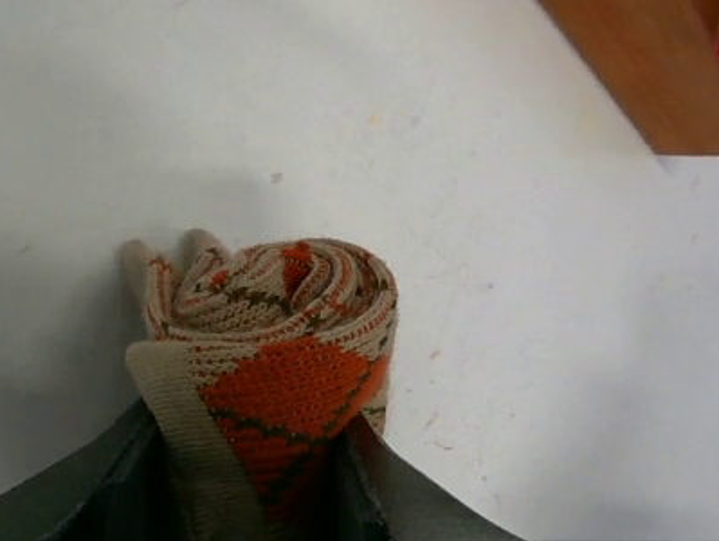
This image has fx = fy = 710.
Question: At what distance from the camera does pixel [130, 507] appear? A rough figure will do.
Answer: 9 cm.

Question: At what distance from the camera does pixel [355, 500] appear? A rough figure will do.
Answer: 9 cm.

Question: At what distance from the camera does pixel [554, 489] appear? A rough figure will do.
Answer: 37 cm.

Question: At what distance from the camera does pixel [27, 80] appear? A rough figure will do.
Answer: 15 cm.

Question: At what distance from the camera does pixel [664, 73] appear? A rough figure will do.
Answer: 32 cm.

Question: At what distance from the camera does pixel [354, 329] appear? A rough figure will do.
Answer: 12 cm.

